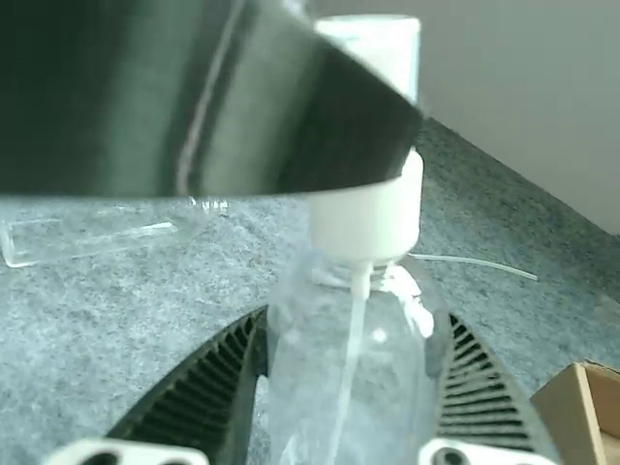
**Question:** Which has the larger distance to the camera, point <141, 272> or point <558, 56>?
**Answer:** point <558, 56>

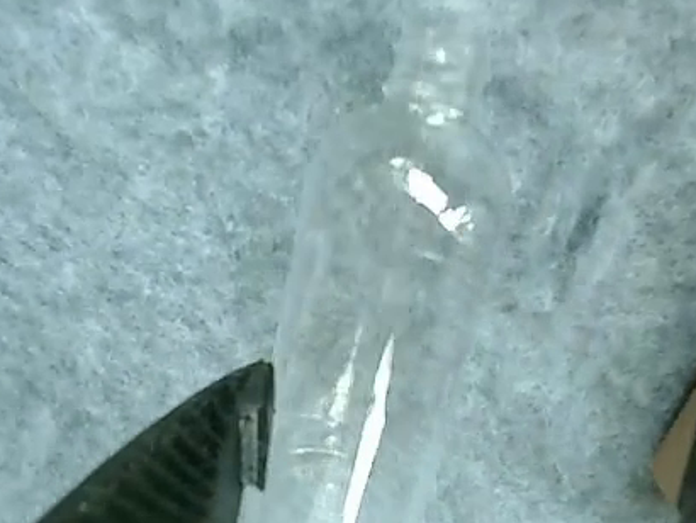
**Question:** Which has the larger distance to the camera, point <287, 506> or point <569, 241>?
**Answer:** point <287, 506>

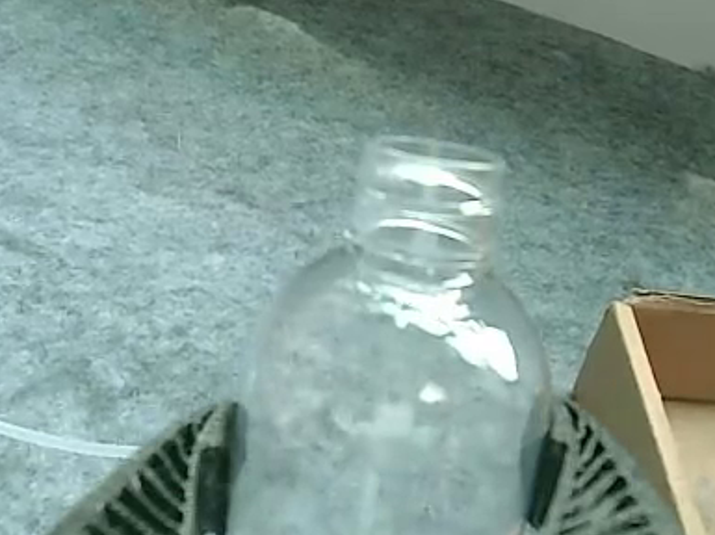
**Question:** Which has the larger distance to the camera, point <166, 30> or point <526, 10>?
**Answer:** point <526, 10>

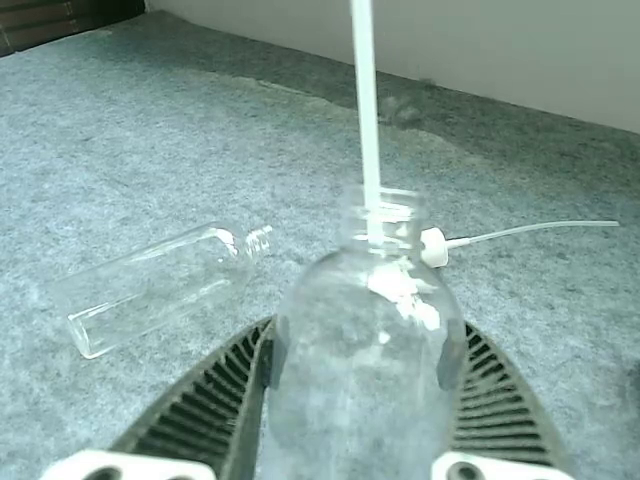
**Question:** Which has the larger distance to the camera, point <562, 427> or point <549, 167>?
**Answer:** point <549, 167>

